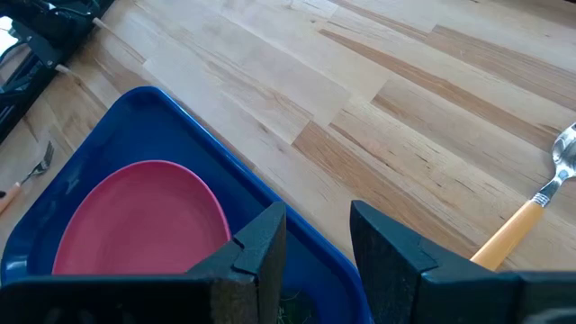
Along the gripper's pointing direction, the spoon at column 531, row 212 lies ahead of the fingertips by 12cm.
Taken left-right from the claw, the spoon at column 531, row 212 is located 19cm to the right.
